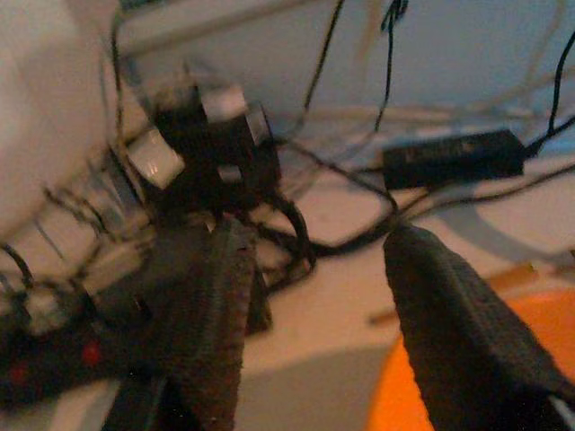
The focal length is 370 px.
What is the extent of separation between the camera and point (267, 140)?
16.83 inches

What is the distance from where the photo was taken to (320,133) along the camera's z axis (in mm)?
448

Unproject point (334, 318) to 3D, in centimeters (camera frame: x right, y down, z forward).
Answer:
(3.2, 7.5, 27.2)

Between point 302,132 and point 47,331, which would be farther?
point 302,132

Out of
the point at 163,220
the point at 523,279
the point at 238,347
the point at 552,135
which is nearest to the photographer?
the point at 238,347

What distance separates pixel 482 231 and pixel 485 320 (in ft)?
0.935

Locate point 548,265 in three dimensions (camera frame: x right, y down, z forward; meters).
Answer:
(0.189, 0.035, 0.266)

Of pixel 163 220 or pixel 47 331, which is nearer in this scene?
pixel 47 331

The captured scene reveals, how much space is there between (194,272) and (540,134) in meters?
0.405

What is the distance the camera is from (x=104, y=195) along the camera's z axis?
435 mm

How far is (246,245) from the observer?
0.290ft

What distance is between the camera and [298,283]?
31.2 centimetres

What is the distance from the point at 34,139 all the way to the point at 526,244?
0.498 meters

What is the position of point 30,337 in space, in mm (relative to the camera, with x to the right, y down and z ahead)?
(-201, 92, 278)

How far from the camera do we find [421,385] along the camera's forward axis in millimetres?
76

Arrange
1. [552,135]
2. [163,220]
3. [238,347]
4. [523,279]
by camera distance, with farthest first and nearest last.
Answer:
[163,220] → [552,135] → [523,279] → [238,347]

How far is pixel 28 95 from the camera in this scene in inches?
15.54

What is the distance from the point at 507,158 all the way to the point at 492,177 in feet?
0.073

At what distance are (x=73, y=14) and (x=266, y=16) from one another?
9.02 inches

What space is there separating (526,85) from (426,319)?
1.202 feet

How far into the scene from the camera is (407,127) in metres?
0.408

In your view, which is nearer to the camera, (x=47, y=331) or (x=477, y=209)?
(x=47, y=331)

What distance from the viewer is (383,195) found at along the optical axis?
38.7 centimetres
